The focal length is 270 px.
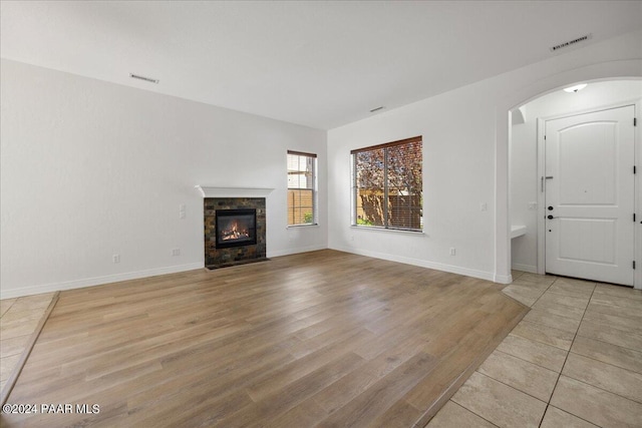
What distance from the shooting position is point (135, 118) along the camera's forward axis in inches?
168

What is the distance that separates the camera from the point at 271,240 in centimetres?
590

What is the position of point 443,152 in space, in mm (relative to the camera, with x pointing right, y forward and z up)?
(2108, 4570, 1050)

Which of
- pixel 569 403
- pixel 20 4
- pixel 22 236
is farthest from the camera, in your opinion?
pixel 22 236

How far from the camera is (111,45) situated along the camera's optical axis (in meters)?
3.10

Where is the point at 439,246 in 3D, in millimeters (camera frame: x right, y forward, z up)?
(2086, 4676, -563)

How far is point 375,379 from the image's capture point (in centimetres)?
183

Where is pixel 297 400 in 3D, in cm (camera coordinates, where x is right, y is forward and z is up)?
(-14, 164, -115)

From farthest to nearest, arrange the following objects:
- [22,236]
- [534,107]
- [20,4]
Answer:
[534,107], [22,236], [20,4]

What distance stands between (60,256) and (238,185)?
9.31 ft

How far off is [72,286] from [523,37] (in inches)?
260

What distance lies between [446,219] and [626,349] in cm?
263

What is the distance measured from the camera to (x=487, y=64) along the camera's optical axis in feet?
11.7

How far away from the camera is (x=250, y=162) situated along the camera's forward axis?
557 cm

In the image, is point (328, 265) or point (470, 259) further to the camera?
point (328, 265)

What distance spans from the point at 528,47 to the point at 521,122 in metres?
1.77

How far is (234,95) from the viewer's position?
4582 mm

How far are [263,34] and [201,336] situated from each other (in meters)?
3.14

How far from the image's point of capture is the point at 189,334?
2.48 metres

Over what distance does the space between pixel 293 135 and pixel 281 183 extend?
1184mm

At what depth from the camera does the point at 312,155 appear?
21.8 feet

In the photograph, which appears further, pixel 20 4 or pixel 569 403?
pixel 20 4
